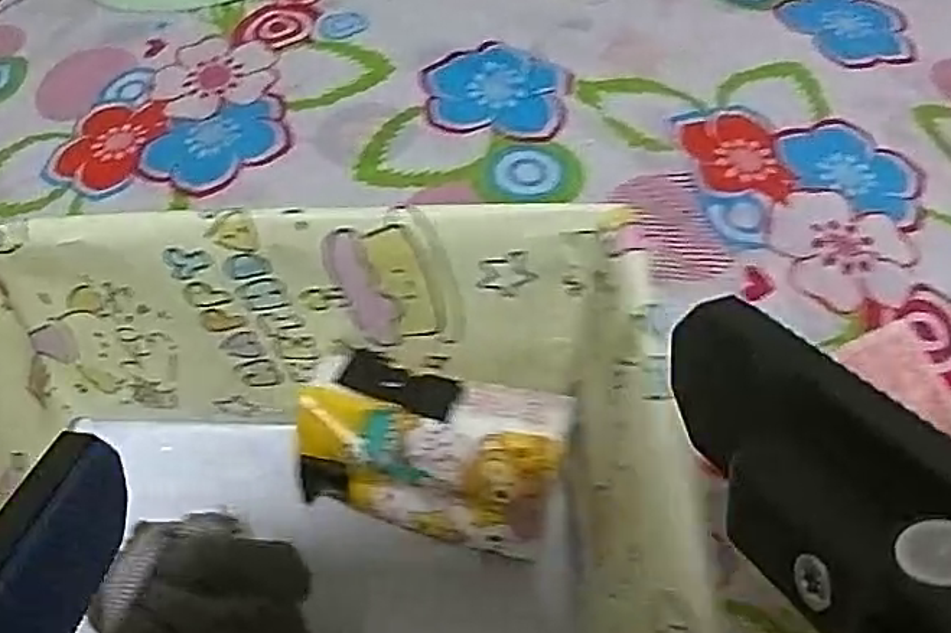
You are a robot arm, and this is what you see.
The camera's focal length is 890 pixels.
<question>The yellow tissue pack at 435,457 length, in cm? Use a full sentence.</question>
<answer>The longest measurement of the yellow tissue pack at 435,457 is around 7.0 cm.</answer>
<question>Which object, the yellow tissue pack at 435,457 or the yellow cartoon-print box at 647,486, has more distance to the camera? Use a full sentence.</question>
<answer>When the yellow tissue pack at 435,457 and the yellow cartoon-print box at 647,486 are compared by camera distance, the farther is the yellow tissue pack.</answer>
